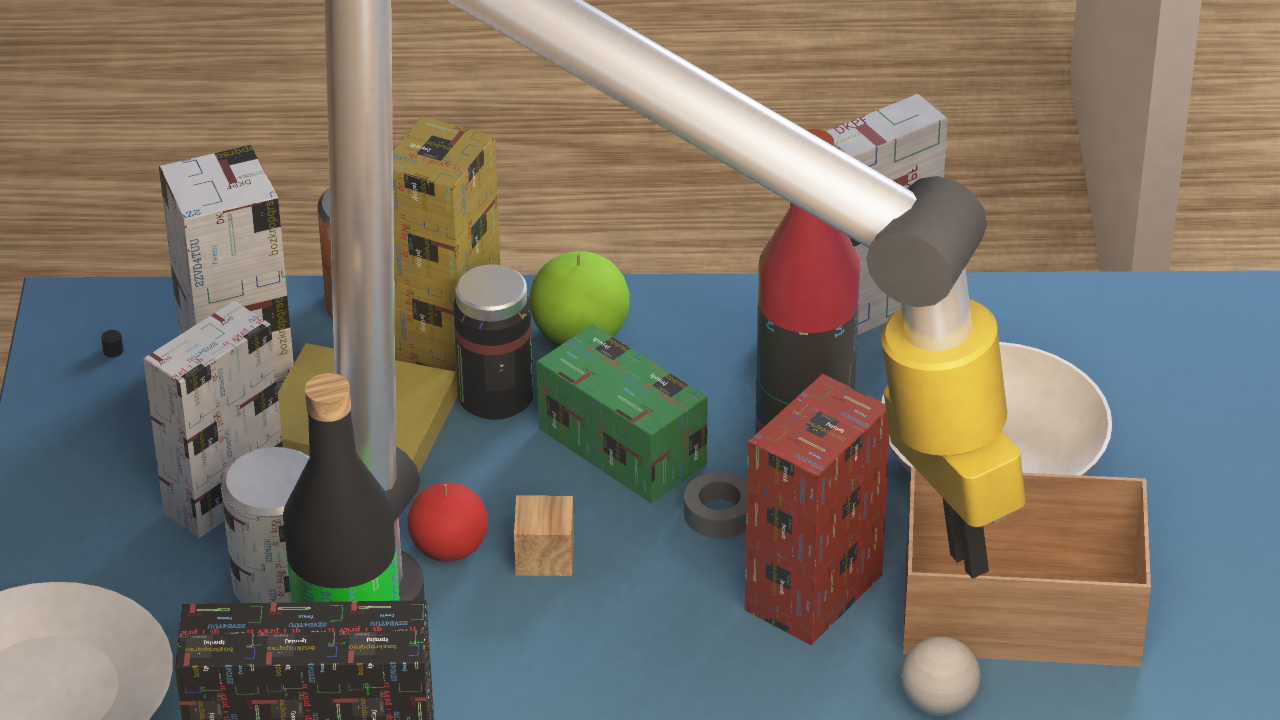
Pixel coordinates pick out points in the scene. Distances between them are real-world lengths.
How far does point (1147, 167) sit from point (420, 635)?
1.620 m

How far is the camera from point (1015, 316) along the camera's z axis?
2.876 m

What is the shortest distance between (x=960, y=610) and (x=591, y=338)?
388 millimetres

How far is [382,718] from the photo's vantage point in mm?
2319

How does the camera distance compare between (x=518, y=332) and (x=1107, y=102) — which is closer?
(x=518, y=332)

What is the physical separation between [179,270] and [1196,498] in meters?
0.808

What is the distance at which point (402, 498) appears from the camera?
253.9 centimetres

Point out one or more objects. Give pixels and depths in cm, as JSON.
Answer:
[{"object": "bin", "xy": [1038, 574], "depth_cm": 264.4}]

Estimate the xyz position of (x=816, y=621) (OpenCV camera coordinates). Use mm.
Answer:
(129, 192, 2583)

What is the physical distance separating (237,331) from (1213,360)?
79.0 cm

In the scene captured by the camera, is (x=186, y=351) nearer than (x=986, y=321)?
No

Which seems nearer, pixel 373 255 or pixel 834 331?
pixel 373 255

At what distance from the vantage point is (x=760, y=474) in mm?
2521

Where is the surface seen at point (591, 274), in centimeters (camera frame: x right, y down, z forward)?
(-3.9, -6.8, 280.6)

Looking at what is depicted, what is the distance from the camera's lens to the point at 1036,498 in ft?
8.616

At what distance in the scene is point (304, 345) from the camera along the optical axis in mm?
2813

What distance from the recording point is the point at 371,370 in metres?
2.439

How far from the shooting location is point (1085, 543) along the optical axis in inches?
104.42
